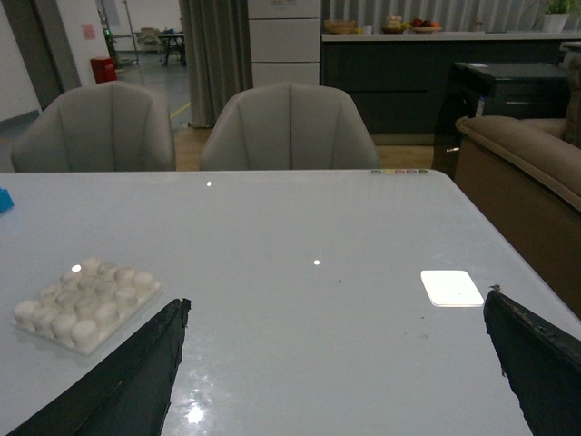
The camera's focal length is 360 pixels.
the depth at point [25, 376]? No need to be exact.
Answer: Estimated at 0.38 m.
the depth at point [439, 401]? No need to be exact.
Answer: Estimated at 0.36 m.
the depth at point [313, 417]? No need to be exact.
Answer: Estimated at 0.35 m.
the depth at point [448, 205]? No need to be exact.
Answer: Estimated at 0.72 m.
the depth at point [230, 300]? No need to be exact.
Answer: Estimated at 0.49 m.
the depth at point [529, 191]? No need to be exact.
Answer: Estimated at 1.18 m.
